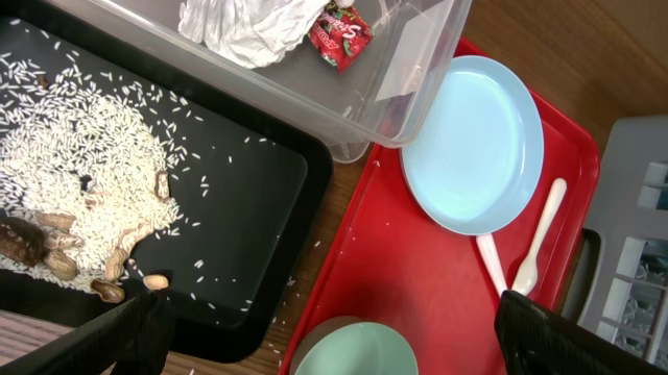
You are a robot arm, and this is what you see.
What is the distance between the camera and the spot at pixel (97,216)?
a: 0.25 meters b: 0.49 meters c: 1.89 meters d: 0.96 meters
a
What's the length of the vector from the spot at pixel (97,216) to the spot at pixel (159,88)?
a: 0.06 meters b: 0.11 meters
b
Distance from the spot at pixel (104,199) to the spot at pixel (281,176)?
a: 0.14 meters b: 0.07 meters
a
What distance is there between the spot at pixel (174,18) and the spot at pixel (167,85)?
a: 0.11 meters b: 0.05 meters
b
